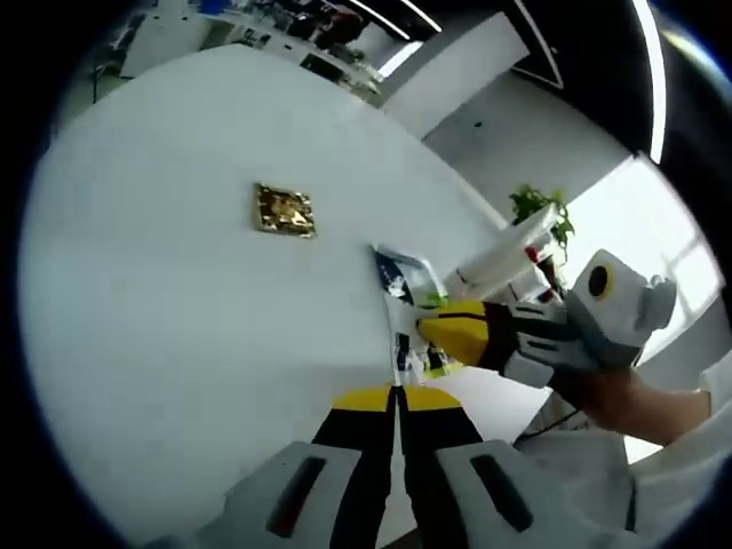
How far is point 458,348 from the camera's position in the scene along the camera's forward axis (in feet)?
0.493

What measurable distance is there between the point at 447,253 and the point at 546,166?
2617 millimetres

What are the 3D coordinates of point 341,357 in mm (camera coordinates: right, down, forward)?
(-35, 54, 166)

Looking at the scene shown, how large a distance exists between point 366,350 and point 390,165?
429 mm

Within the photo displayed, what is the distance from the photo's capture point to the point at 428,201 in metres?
0.507

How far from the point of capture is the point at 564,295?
4.183 feet

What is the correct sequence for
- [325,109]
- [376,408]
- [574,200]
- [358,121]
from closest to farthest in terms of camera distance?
[376,408] → [325,109] → [358,121] → [574,200]

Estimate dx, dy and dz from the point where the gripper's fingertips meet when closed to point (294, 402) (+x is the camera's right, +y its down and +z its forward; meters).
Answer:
(-0.055, 0.022, 0.000)

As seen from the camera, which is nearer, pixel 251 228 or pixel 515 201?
pixel 251 228

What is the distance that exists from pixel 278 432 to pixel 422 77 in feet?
9.278

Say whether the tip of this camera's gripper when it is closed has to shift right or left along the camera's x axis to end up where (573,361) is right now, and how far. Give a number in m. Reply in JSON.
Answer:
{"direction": "right", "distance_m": 0.123}

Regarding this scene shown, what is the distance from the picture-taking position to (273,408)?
4.47 inches

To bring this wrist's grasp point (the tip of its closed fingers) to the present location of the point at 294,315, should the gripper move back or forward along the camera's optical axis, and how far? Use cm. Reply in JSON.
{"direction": "forward", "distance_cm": 3.4}

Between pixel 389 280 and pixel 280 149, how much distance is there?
0.704ft

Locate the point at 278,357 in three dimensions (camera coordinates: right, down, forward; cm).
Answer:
(-6.9, 4.7, 13.4)

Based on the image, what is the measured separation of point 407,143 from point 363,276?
762 mm

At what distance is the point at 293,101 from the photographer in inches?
14.11

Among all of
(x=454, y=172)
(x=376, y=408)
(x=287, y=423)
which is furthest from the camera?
(x=454, y=172)

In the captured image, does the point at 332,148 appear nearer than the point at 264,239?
No

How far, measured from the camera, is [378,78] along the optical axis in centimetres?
324.1

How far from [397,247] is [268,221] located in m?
0.166

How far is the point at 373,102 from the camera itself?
2194 millimetres

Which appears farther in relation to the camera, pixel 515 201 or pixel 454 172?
pixel 454 172

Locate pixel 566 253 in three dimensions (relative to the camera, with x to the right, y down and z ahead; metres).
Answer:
(0.822, -0.133, 0.904)

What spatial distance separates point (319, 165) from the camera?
11.36 inches

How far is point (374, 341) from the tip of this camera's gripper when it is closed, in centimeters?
7.2

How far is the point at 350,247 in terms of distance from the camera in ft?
0.790
